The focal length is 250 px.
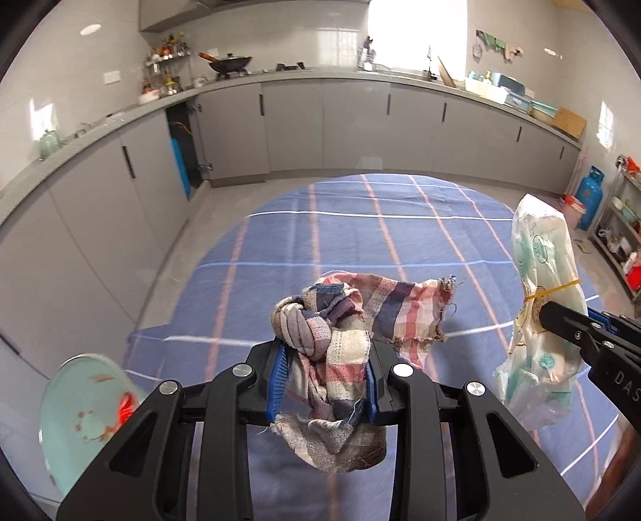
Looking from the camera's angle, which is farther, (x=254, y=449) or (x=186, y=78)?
(x=186, y=78)

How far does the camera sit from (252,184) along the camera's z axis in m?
1.710

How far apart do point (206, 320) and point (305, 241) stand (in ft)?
0.463

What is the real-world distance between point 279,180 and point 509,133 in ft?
6.471

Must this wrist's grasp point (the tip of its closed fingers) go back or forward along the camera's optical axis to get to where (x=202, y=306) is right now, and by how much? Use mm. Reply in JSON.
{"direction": "forward", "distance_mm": 83}

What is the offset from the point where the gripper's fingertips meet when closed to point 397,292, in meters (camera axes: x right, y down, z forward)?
(0.045, -0.018, 0.010)

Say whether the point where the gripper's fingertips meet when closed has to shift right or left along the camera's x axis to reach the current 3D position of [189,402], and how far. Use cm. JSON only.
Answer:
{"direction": "left", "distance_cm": 4.2}

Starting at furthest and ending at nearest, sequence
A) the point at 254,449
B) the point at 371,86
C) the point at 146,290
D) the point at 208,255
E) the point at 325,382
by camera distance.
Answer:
1. the point at 371,86
2. the point at 146,290
3. the point at 208,255
4. the point at 254,449
5. the point at 325,382

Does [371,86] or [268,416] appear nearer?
[268,416]

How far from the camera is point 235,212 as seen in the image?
145.0 centimetres

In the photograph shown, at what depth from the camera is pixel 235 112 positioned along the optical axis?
130.7 cm

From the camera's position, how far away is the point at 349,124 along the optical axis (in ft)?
4.724

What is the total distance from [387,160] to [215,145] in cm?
122.2

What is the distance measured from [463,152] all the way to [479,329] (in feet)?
6.288

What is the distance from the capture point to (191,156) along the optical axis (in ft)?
4.828

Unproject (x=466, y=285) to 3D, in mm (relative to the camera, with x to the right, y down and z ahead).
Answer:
(163, 25, 242)

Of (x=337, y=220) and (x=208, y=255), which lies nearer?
(x=208, y=255)

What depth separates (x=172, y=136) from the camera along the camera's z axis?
4.323 ft

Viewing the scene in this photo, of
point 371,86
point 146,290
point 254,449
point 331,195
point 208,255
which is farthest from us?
point 371,86

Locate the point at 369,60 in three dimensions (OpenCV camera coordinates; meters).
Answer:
(0.398, -1.652, 1.483)

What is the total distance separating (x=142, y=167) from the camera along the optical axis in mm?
790

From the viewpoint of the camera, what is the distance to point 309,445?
0.077 m

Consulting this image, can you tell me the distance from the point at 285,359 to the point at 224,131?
170.6cm

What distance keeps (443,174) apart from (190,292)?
2000mm

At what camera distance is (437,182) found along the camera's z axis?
40.3cm

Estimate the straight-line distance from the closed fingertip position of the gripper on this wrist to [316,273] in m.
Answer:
0.123

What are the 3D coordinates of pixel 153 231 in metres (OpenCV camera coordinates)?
(-0.761, -0.145, 0.931)
